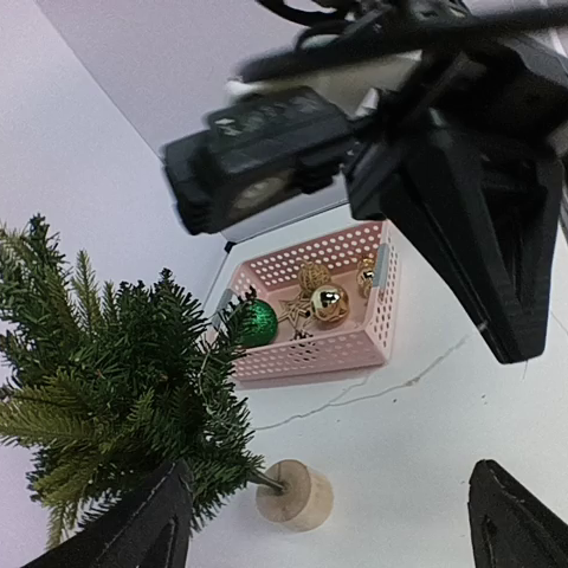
**Give the horizontal offset in the image from the fingertips to the tree.**
left 130 mm

**How far does the hand have to reach forward to get level with the tree?**
103 mm

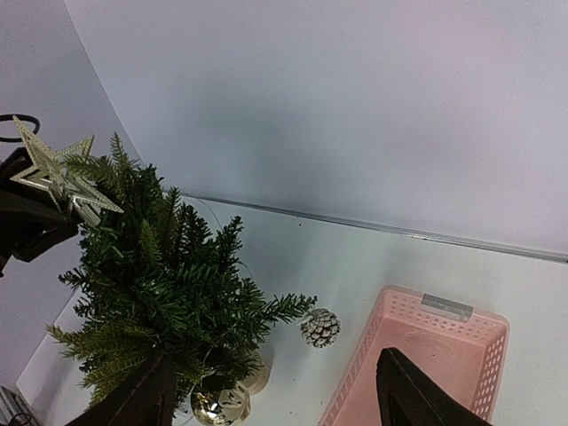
**Give the horizontal offset in the image from the fingertips to the pinecone.**
right 47 mm

**How far does the hand have to reach forward to get level with the pinecone?**
152 mm

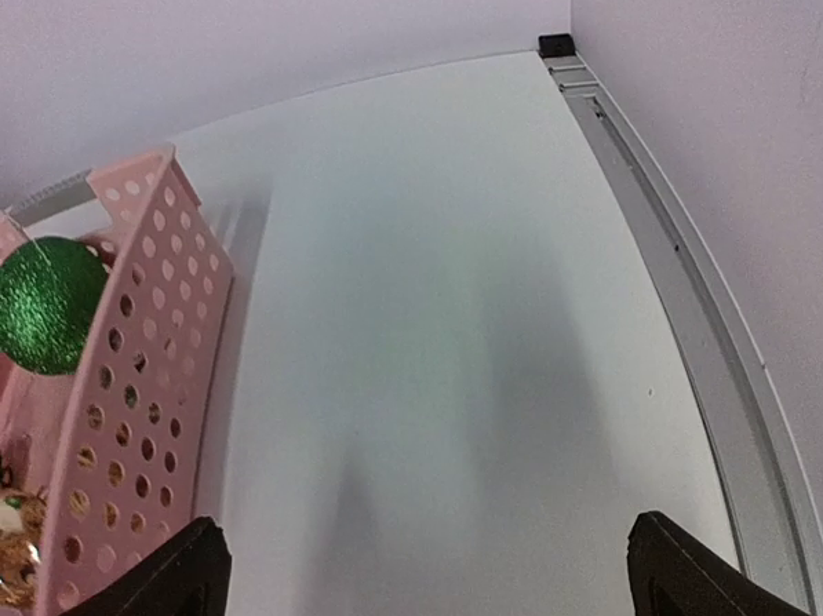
**Give the horizontal offset in the image from the fingertips to the pink basket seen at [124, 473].**
left 108 mm

**How far does the hand have to reach forward to get level with the pink basket?**
38 mm

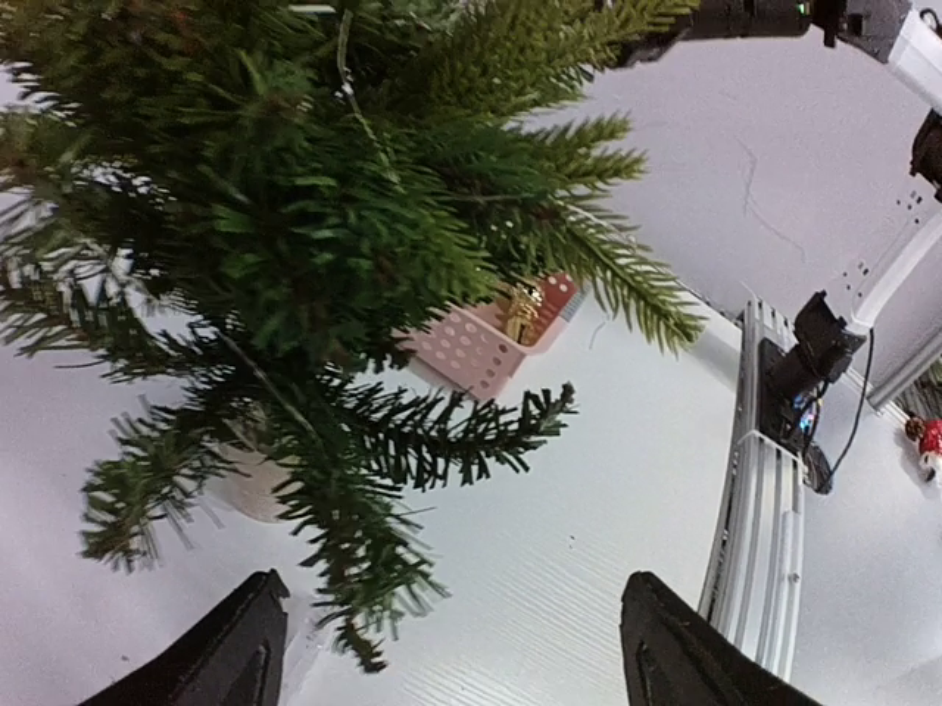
**Give the horizontal offset in the image from the fingertips to the pink basket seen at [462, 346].**
right 4 mm

**How far does the hand have to reach forward to get level with the pink basket?**
304 mm

